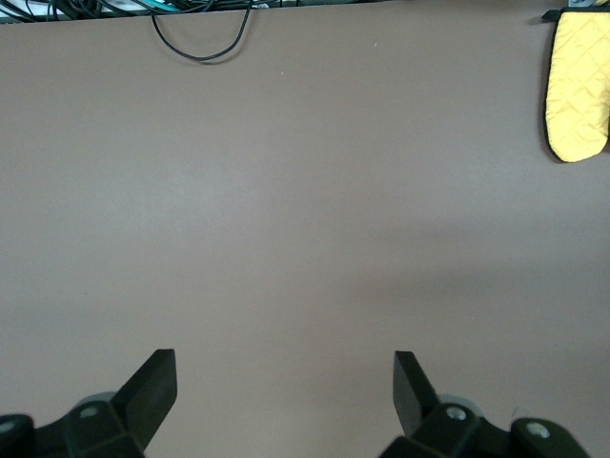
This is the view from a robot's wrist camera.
depth from camera for the surface at (258, 21)
(in millimetres)
Answer: 591 mm
Could you estimate how far the surface at (372, 60) is from the camera (millimetres)?
Answer: 592 mm
distance camera the surface at (347, 139)
(in millimetres)
Answer: 599 mm
